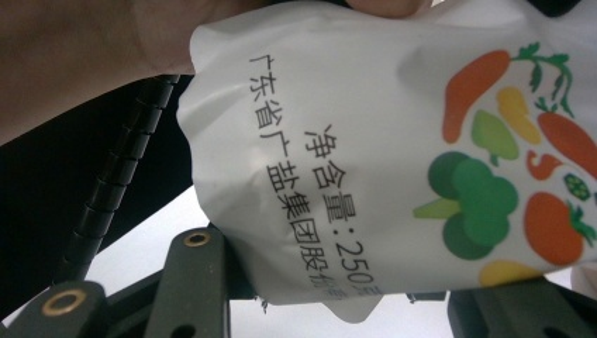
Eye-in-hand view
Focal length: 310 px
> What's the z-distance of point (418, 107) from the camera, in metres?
It's roughly 0.062 metres from the lens.
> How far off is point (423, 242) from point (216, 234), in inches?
Just about 1.9 inches.
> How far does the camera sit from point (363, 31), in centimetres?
Roughly 6.8 centimetres from the viewpoint.
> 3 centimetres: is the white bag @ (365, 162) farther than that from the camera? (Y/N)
Y
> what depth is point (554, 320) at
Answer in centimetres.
Maybe 5.4 centimetres.
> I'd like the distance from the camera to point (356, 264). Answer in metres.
About 0.067 metres from the camera.
